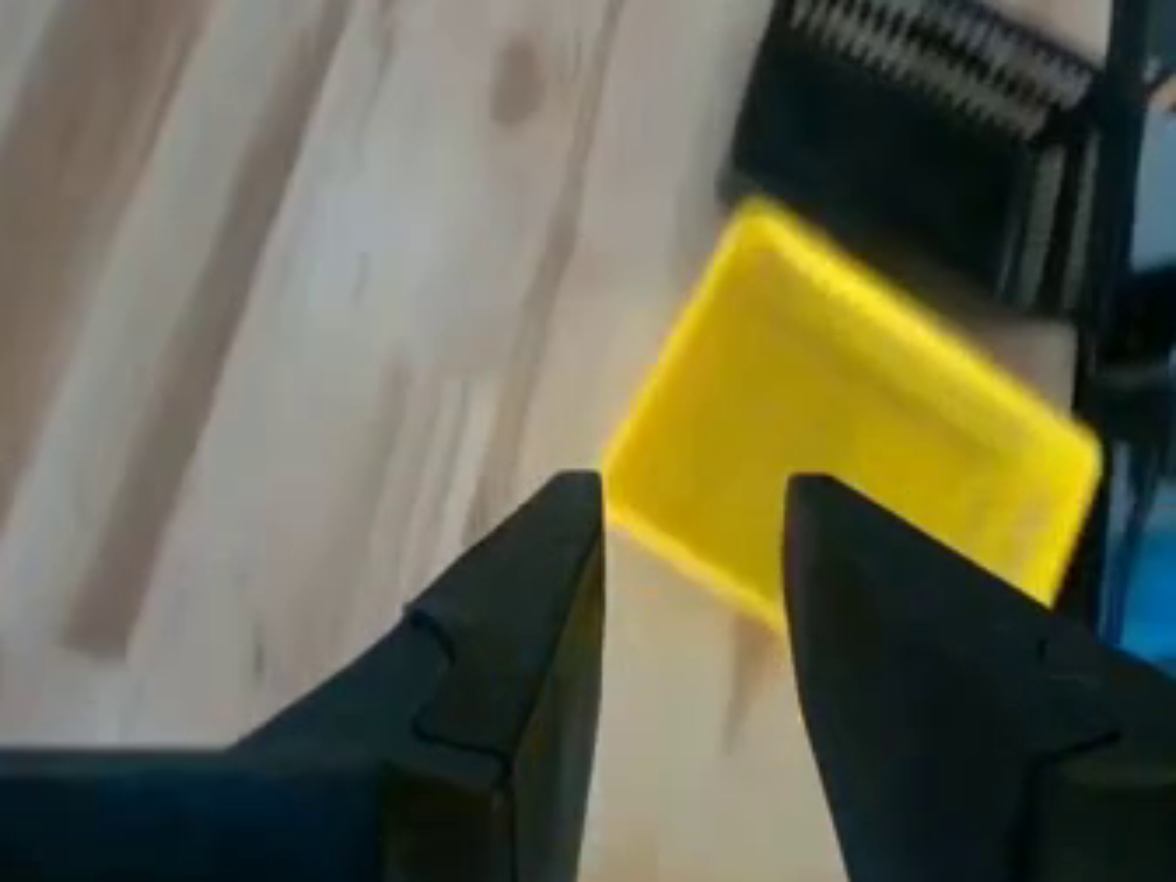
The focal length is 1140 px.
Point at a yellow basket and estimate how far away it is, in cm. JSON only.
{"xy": [862, 449], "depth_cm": 42.8}
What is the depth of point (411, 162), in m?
0.399
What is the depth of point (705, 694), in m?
0.393
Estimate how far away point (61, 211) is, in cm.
35.8
